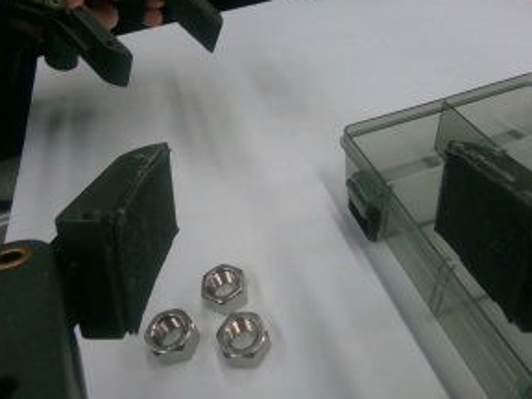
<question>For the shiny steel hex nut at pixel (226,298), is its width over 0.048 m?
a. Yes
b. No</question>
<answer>b</answer>
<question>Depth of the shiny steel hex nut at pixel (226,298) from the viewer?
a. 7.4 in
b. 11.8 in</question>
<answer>a</answer>
